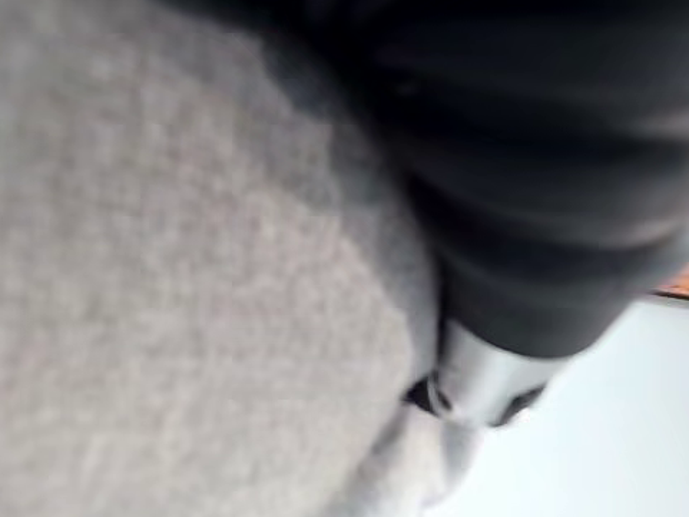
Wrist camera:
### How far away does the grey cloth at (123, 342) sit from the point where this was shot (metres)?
approximately 0.053 metres

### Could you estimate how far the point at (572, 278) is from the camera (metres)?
approximately 0.063 metres

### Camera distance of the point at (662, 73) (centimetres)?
approximately 4.7 centimetres

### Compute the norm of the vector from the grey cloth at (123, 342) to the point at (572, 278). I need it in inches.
approximately 2.4 inches

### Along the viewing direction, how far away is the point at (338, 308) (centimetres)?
approximately 7.0 centimetres

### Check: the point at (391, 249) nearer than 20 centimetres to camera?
yes

